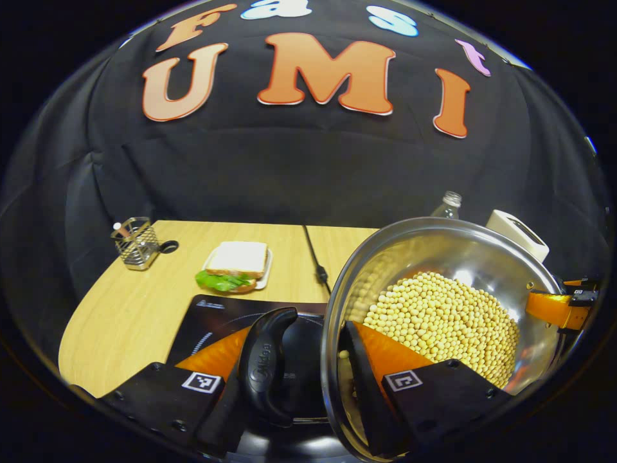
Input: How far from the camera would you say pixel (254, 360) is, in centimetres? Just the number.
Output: 7.8
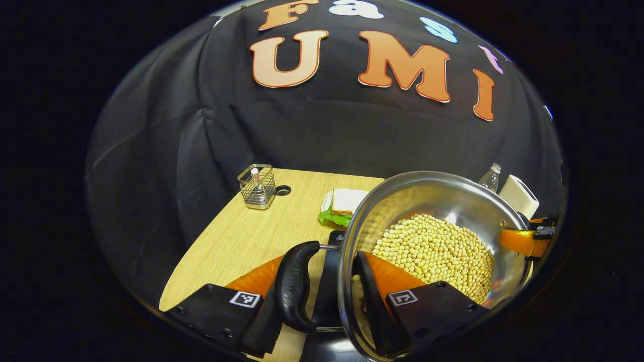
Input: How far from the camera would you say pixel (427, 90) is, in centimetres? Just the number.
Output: 34.8
